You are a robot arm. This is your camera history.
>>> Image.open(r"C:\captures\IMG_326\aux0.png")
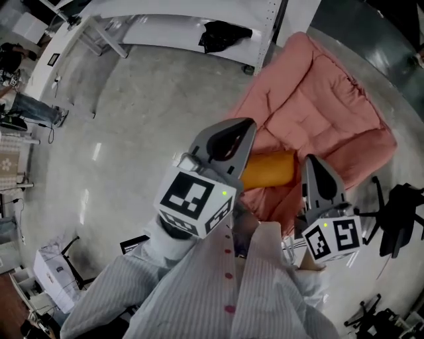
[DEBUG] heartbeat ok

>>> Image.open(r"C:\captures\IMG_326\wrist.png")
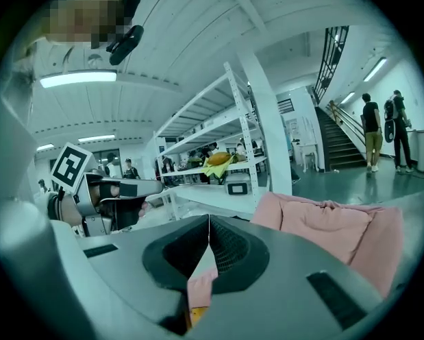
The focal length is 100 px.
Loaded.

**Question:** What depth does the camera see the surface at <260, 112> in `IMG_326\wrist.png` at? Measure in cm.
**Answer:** approx. 101.5 centimetres

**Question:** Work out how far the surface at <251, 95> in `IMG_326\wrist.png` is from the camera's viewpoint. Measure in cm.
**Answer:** approx. 109.6 centimetres

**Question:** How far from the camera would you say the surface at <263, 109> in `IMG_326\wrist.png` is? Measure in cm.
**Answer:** approx. 98.8 centimetres

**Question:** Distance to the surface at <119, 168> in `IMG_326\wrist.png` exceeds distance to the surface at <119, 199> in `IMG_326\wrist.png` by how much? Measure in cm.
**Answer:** approx. 331.6 centimetres

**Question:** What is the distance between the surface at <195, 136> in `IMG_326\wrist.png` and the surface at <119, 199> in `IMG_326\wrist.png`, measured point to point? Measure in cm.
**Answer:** approx. 106.8 centimetres

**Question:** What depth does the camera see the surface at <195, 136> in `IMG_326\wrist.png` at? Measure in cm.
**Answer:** approx. 111.3 centimetres

